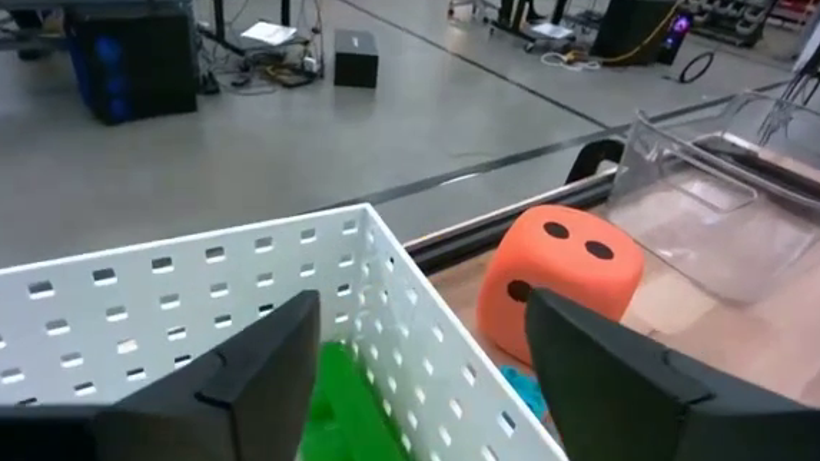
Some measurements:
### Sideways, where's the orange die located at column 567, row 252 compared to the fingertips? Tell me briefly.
From here, 3.9 in to the right.

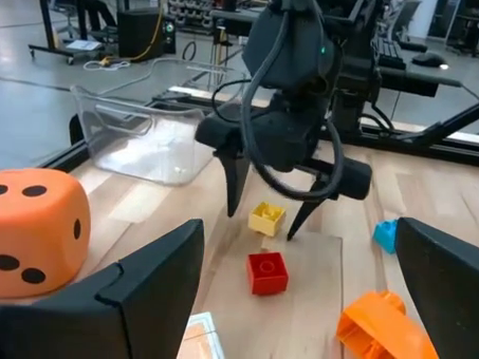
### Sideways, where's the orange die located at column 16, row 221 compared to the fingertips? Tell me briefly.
From here, 7.7 in to the left.

